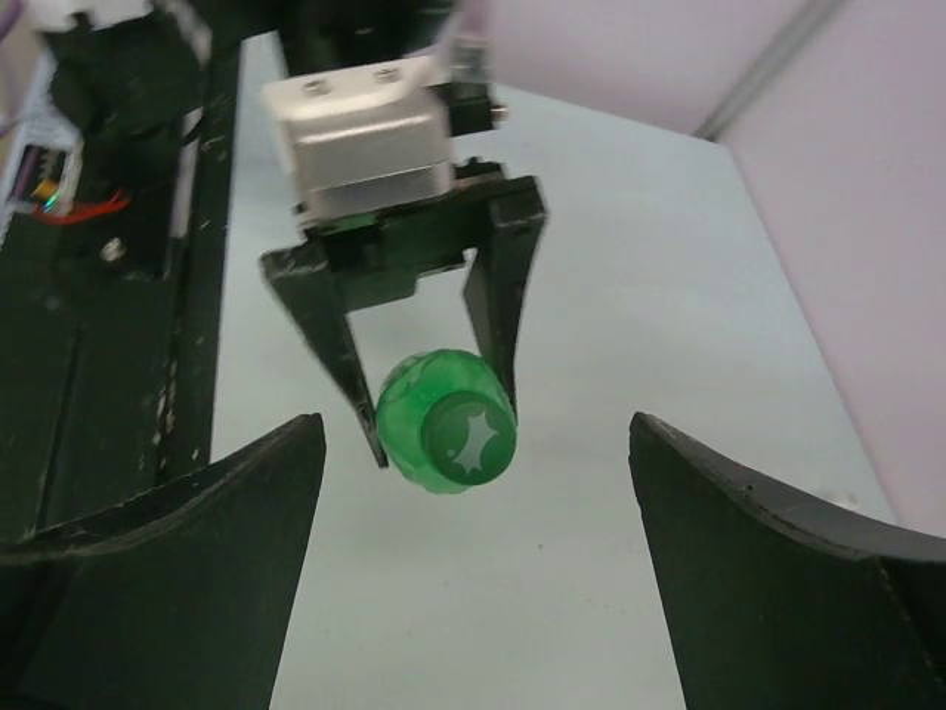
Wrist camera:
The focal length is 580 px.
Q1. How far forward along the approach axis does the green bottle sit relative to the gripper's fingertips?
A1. 23 mm in the pointing direction.

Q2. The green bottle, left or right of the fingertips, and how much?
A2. That's 10 mm left.

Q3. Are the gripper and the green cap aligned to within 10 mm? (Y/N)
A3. N

